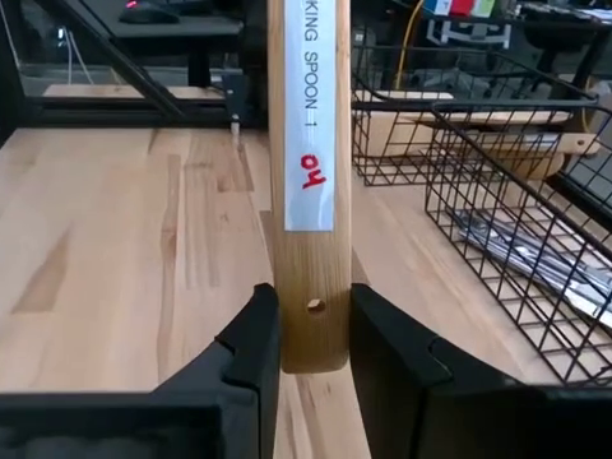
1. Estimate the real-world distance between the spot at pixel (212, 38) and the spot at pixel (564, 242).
The distance is about 76.1 cm.
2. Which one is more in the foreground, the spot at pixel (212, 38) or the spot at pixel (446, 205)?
The nearer one is the spot at pixel (446, 205).
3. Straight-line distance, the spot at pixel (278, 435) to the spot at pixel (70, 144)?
Just about 47.4 cm.
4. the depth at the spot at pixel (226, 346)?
Around 7.1 cm.
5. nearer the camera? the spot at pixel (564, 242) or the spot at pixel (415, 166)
The spot at pixel (564, 242) is closest.
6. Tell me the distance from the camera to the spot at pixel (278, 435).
It's about 26.2 cm away.
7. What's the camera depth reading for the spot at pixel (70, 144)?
The camera is 53.3 cm from the spot at pixel (70, 144).
